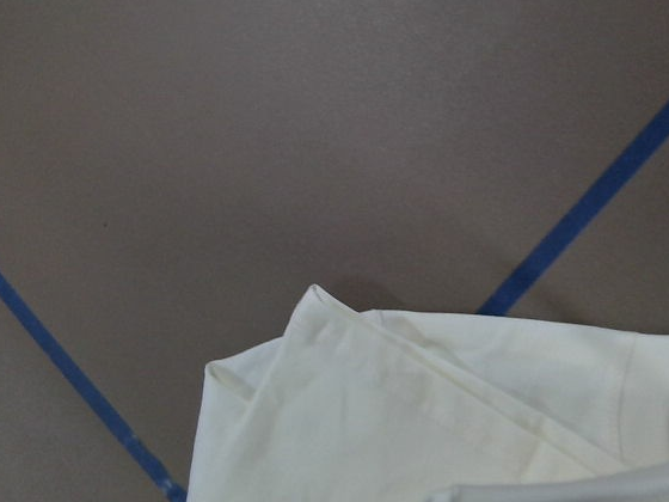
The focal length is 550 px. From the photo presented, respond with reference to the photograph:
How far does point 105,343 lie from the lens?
0.310 metres

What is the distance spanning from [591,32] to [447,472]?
8.19 inches

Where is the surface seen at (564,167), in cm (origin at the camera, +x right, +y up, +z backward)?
(10.3, 3.7, -24.5)

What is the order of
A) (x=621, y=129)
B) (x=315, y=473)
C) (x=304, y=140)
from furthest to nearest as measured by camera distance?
(x=304, y=140) → (x=315, y=473) → (x=621, y=129)

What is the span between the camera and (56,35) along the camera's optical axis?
1.115ft

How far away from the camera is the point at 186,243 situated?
0.987 ft

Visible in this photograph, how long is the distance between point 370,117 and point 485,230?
8.0 centimetres

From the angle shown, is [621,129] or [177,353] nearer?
[621,129]

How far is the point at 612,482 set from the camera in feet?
0.594

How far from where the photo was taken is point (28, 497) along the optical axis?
12.39 inches

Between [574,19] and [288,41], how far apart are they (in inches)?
5.52

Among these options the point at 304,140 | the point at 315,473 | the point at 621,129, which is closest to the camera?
the point at 621,129

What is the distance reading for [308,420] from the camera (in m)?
0.267

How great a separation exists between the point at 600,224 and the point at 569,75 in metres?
0.069

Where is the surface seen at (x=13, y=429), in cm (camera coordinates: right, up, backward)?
(-18.6, -10.4, -32.3)

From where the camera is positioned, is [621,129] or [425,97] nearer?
[621,129]

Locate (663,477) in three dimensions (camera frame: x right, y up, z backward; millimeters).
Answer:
(110, -76, -179)

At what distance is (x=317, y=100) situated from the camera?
0.937ft

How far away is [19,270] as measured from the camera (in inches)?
13.12

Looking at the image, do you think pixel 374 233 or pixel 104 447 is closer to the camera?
pixel 374 233

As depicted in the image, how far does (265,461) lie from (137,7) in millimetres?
262

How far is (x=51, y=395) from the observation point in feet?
1.041

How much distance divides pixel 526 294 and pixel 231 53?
0.199m
